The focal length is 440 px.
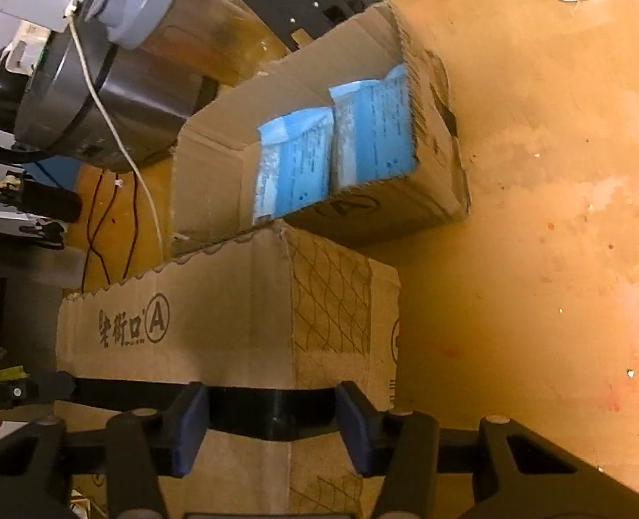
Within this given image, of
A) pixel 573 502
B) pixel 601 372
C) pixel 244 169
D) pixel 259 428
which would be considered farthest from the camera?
pixel 244 169

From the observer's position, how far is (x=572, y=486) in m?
0.059

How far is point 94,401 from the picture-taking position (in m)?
0.202

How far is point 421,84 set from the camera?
23.9 cm

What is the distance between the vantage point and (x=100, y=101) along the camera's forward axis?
0.376m

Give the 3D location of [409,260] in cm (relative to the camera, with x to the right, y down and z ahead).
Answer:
(6.1, 0.0, 29.5)

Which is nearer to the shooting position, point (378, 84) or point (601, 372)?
point (601, 372)

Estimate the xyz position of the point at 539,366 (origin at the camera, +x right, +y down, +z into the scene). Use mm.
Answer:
(127, 58, 224)

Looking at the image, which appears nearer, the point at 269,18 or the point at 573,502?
the point at 573,502

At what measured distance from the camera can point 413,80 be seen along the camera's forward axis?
227mm

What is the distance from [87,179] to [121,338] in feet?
2.266

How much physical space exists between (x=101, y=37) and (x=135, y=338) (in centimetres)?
32.9

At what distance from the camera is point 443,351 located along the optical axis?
26.5 cm

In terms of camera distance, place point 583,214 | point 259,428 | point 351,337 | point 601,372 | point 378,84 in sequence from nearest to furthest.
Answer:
1. point 259,428
2. point 351,337
3. point 601,372
4. point 583,214
5. point 378,84

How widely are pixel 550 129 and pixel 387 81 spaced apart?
0.401 ft

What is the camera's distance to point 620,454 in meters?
0.181

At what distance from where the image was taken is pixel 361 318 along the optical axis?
160mm

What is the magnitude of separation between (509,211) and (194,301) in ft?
0.644

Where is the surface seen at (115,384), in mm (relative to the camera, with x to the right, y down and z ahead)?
(-95, 59, 186)

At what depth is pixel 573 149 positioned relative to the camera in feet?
0.762

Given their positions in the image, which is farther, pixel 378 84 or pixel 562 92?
pixel 378 84

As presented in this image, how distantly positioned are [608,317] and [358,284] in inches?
6.02

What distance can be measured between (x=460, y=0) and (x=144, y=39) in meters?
0.256
